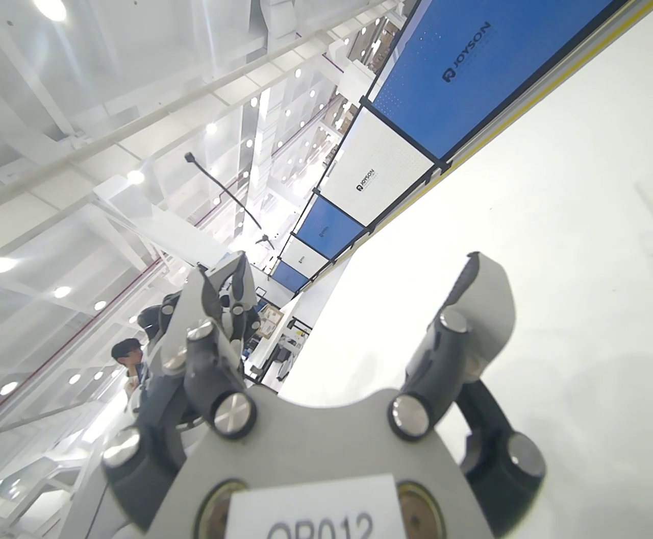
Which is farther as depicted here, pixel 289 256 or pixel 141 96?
pixel 141 96

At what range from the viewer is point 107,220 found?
240.13 inches

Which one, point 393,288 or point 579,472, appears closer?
point 579,472

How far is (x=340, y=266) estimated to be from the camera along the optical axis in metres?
3.868

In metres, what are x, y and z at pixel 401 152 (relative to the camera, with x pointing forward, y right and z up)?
(2.530, 0.780, 1.159)

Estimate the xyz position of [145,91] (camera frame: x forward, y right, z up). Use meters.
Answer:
(5.979, -4.901, 4.403)

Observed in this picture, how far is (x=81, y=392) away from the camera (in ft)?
24.546

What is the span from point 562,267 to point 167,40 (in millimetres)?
8974

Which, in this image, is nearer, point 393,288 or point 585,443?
point 585,443

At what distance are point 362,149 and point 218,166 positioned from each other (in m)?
7.425

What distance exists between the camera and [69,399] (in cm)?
723.0

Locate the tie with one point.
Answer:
(224, 191)

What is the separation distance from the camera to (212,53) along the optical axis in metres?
6.629

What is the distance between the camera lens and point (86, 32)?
179.24 inches

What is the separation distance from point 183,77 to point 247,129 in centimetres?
224.9

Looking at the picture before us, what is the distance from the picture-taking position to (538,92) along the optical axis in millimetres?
1696

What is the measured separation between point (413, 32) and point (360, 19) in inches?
441.17

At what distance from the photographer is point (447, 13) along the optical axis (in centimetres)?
162.8
